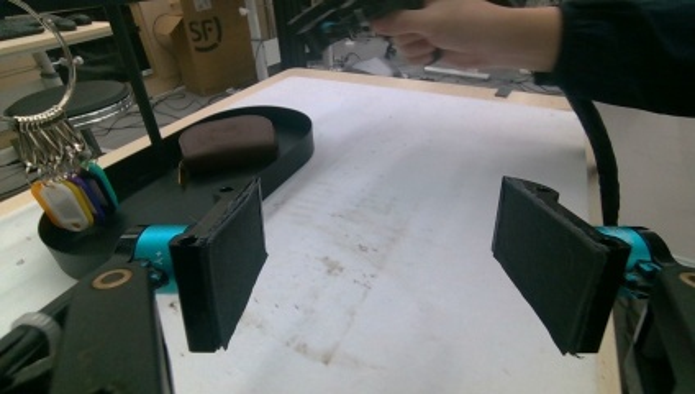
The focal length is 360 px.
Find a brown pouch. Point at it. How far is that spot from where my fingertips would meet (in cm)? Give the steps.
Where the fingertips would meet: at (378, 220), depth ≈ 11.4 cm
Brown pouch: at (233, 143), depth ≈ 39.4 cm
Ahead = object depth - fingertip depth = 39.4 - 11.4 = 28.0 cm
Right of the fingertips ≈ -13.6 cm
Down from the fingertips ≈ -6.7 cm
Distance = √(ahead² + right² + down²) = √(28.0² + (-13.6)² + (-6.7)²) = 31.8 cm
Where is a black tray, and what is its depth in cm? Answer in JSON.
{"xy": [158, 202], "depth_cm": 35.3}
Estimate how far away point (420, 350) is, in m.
0.21
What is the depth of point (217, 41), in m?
2.45
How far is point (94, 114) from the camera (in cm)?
96.9
